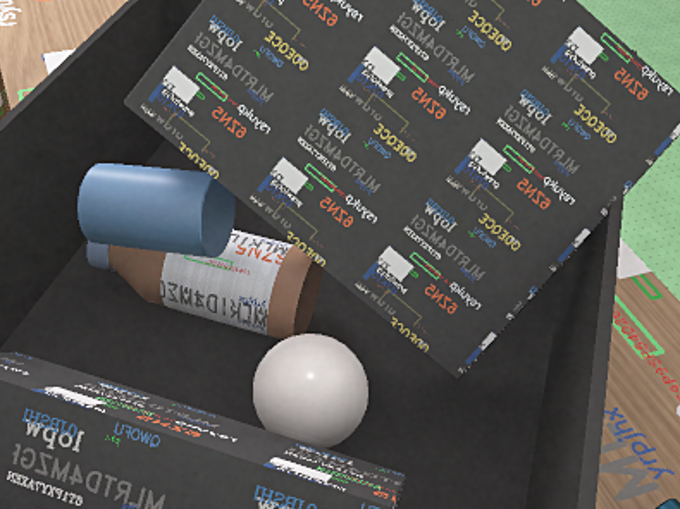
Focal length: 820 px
Give the range difference of the spot at (178, 355) relative to the spot at (291, 4). Answer in cm.

8.8 centimeters

Could you estimate how far the cylinder at (155, 210) is from the camera, in cm?

40.2 centimeters

how far is the cylinder at (155, 210) from the spot at (472, 241) in real life
Answer in cm.

15.4 centimeters

40 centimeters — is the spot at (121, 93) closer than that to the camera? True or false?

false

Tell me how far it is between the spot at (121, 93) and the spot at (183, 33). Answer in cm.

16.6 centimeters

What's the depth of the spot at (183, 33) in this frame, in cm?

36.1 centimeters

please estimate depth for the spot at (303, 148)
Answer in cm.

37.2 centimeters

